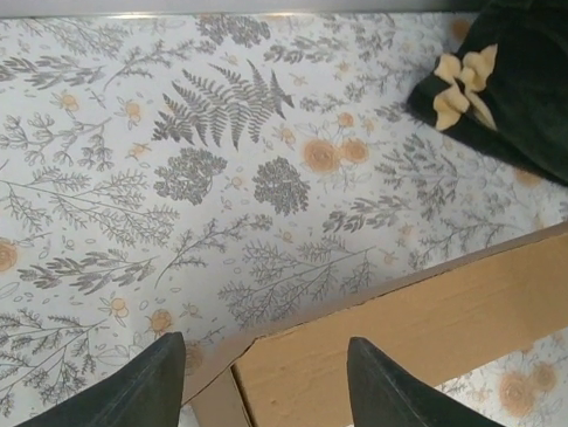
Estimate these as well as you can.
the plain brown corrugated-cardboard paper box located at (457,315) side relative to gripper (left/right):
Right
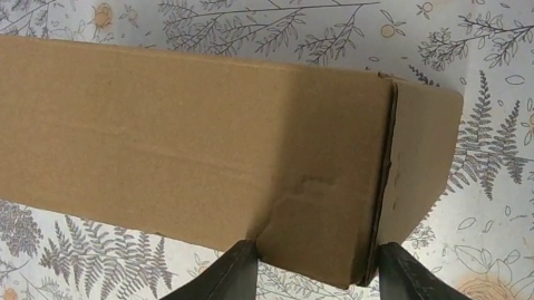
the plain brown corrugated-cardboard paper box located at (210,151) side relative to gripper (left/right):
Left
